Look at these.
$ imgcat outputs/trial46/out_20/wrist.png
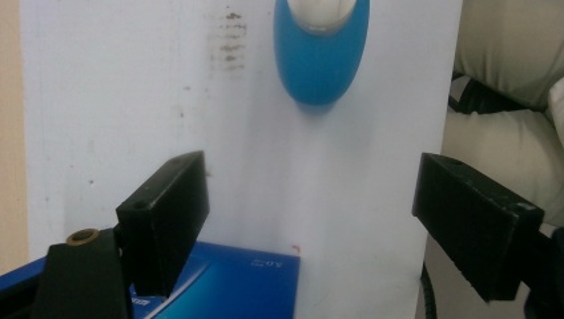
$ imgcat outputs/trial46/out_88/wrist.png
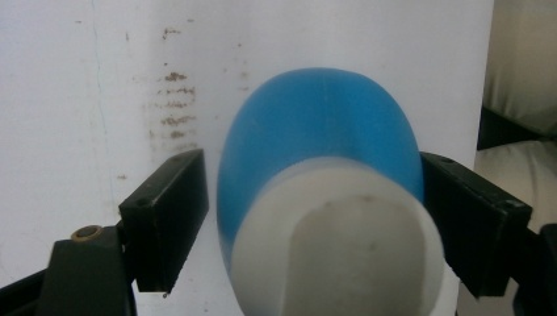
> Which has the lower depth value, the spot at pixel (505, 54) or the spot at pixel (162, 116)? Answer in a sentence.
That would be the spot at pixel (162, 116).
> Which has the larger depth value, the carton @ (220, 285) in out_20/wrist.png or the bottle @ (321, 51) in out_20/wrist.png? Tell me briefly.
The carton, by depth.
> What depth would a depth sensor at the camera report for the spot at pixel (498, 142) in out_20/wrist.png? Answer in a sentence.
Its depth is about 42.5 centimetres.
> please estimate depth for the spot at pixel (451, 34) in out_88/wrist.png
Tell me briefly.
Close to 21.0 centimetres.
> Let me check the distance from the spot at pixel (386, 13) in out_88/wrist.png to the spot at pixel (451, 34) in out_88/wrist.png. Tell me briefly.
~5.1 centimetres
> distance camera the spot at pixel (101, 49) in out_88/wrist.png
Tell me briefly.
About 22.1 centimetres.
